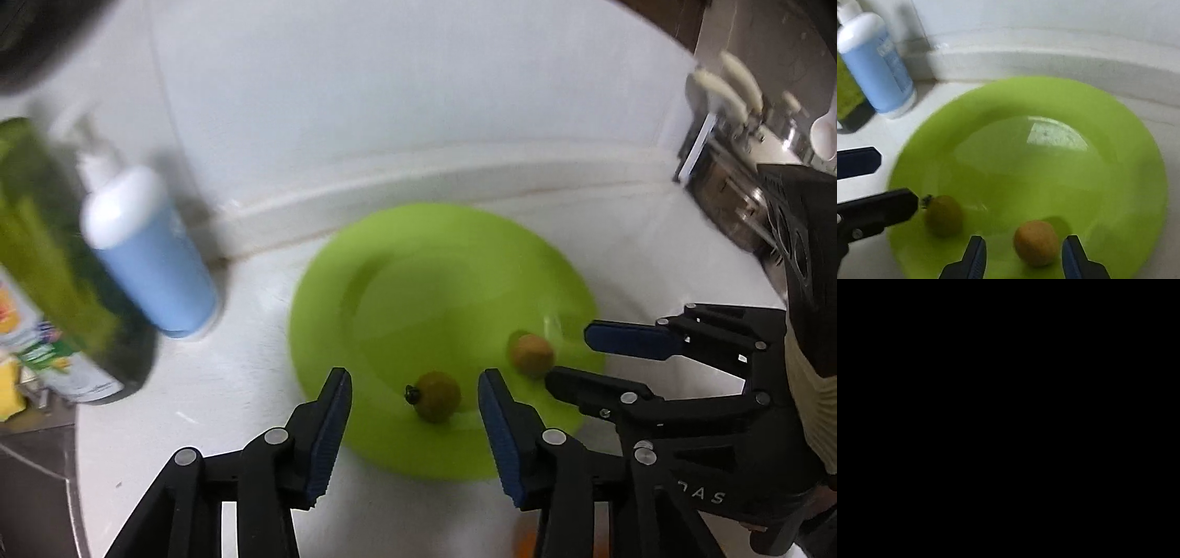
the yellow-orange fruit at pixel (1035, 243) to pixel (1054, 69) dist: 18.2cm.
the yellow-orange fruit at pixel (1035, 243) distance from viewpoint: 13.4cm.
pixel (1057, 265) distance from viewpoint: 13.6cm.
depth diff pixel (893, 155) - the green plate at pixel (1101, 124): 4.7cm.
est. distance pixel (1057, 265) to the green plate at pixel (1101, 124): 12.1cm.
